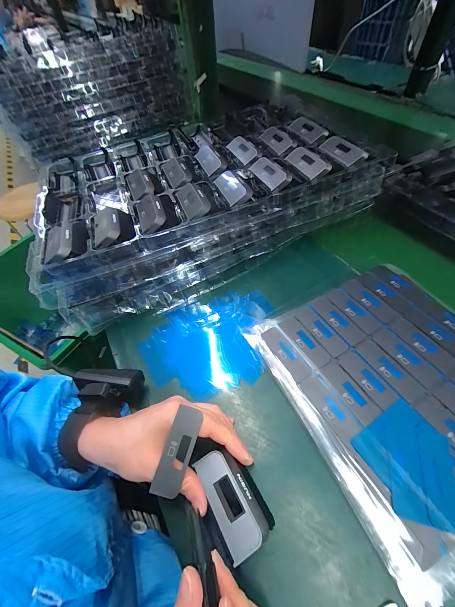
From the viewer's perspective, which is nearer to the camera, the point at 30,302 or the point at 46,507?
the point at 46,507

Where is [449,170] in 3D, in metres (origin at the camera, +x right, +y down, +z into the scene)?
(0.378, -0.225, 0.441)

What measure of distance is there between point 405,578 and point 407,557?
0.013 metres

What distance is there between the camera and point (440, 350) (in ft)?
0.932

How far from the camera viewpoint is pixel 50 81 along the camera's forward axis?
0.645m

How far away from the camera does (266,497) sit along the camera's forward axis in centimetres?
24.1

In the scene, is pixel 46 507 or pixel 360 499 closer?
pixel 46 507

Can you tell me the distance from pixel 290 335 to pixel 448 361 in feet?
0.543

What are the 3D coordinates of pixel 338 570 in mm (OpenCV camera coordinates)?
(87, 211, 205)

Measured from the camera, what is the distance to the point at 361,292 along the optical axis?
340mm

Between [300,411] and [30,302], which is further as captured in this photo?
[30,302]

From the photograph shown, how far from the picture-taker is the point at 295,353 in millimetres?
301

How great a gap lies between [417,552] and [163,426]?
218 mm

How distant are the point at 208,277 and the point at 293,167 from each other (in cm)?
20.1

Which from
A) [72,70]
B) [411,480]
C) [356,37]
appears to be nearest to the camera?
[411,480]

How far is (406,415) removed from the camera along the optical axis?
24.7cm

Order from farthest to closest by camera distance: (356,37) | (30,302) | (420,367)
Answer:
(356,37), (30,302), (420,367)

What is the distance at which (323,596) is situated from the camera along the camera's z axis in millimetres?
199

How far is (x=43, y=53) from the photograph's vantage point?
2.100 ft

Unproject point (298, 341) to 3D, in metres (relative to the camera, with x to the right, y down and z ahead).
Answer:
(0.085, 0.046, 0.309)

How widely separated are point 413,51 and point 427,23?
0.055 metres

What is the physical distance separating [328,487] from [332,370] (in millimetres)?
109

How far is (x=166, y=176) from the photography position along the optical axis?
40.8cm
